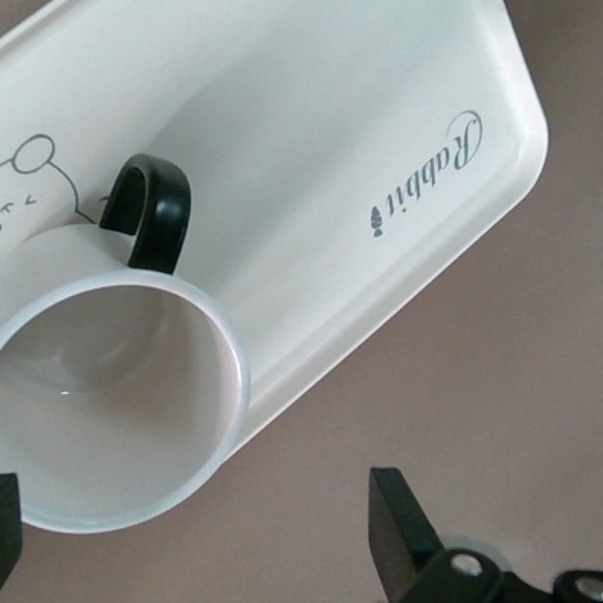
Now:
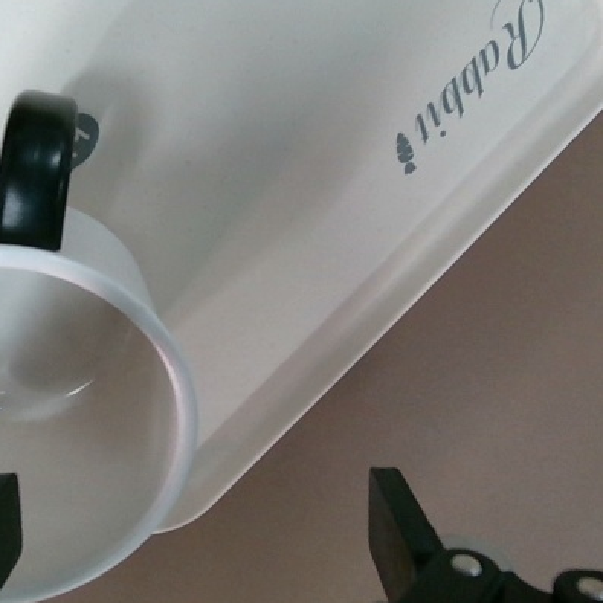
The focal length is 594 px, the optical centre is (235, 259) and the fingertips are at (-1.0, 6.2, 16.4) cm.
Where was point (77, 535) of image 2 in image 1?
[139, 483]
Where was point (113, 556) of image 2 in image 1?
[171, 499]
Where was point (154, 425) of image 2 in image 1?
[200, 404]
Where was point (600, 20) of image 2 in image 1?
[518, 143]
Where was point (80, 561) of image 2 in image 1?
[146, 502]
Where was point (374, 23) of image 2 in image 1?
[367, 126]
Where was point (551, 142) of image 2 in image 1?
[478, 225]
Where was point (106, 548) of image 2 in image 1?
[164, 494]
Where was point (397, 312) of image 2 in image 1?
[358, 339]
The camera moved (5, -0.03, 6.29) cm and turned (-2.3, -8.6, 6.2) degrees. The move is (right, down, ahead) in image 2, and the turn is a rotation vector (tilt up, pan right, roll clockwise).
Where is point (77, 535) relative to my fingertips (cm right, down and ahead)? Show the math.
Same point in image 1: (139, 483)
Lens distortion: small
Corrected for the turn = (139, 483) rotated by (2.3, 8.6, -6.2) degrees = (252, 458)
Parallax in x = 252 − 77 = 175 px
Pixels from centre = 252 − 235 = 17 px
Depth = (focal length × move right − pixels from centre × move ahead) / parallax = (594 × 5 − 17 × 6.29) / 175 = (2970 − 106.93) / 175 = 2863.07 / 175 = 16.4 cm
Right of the camera = (x − centre x) × depth / focal length = (77 − 235) × 16.4 / 594 = -4.4 cm
Down from the camera = (y − centre y) × depth / focal length = (535 − 259) × 16.4 / 594 = 7.6 cm
From the fingertips = (right, down, depth) − fingertips = (-4.4, 7.6, 16.4) − (-1.0, 6.2, 16.4) = (-3.4, 1.4, 0.0) cm
Between the fingers? maybe
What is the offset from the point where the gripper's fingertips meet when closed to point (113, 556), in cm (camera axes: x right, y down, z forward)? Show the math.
Same point in image 1: (171, 499)
Lens distortion: small
Corrected for the turn = (171, 499) rotated by (2.3, 8.6, -6.2) degrees = (285, 472)
Parallax in x = 285 − 113 = 172 px
Pixels from centre = 285 − 235 = 50 px
Depth = (focal length × move right − pixels from centre × move ahead) / parallax = (594 × 5 − 50 × 6.29) / 172 = (2970 − 314.5) / 172 = 2655.5 / 172 = 15.4 cm
Right of the camera = (x − centre x) × depth / focal length = (113 − 235) × 15.4 / 594 = -3.2 cm
Down from the camera = (y − centre y) × depth / focal length = (556 − 259) × 15.4 / 594 = 7.7 cm
From the fingertips = (right, down, depth) − fingertips = (-3.2, 7.7, 15.4) − (-1.0, 6.2, 16.4) = (-2.2, 1.5, -1.0) cm
Between the fingers? maybe
